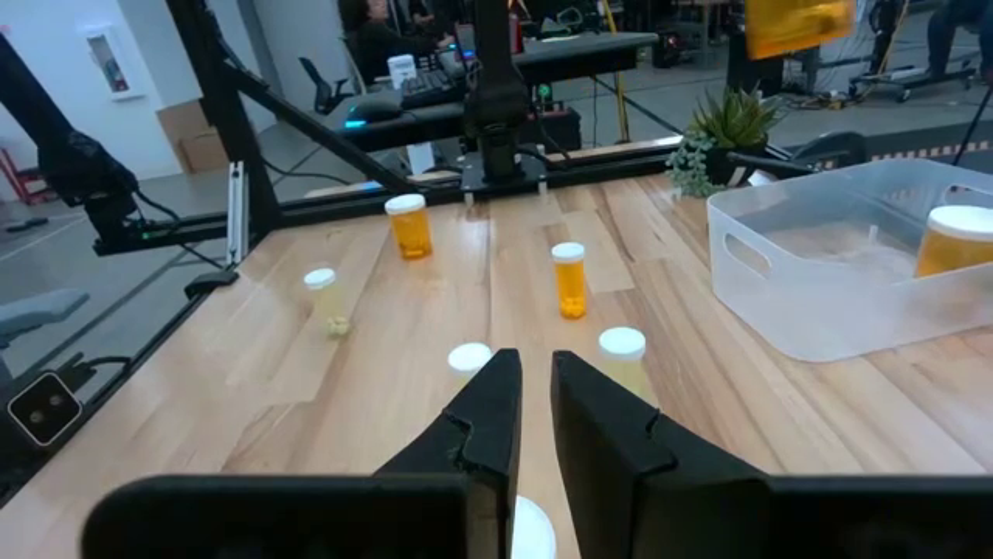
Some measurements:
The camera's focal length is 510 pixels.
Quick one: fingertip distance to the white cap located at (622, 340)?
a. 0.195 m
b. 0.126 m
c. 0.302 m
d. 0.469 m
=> a
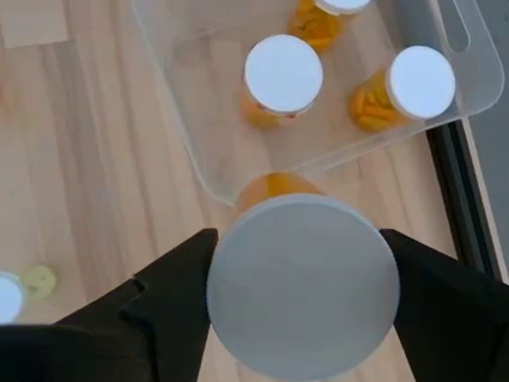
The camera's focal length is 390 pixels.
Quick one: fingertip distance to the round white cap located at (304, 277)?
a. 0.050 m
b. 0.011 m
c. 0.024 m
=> c
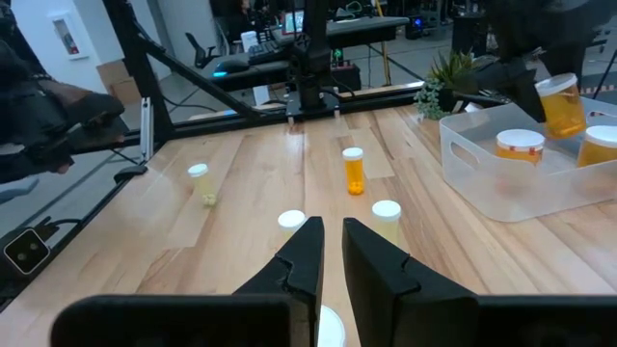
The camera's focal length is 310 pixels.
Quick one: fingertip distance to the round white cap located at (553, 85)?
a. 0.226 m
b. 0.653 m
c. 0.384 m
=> c
